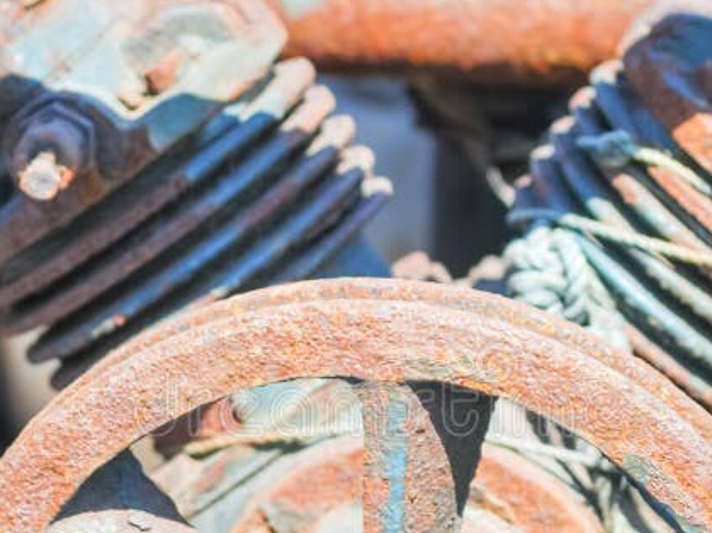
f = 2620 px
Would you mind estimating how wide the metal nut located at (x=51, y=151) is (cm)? roughly 3.3 cm
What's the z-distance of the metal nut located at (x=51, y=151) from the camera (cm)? roughly 90.8 cm
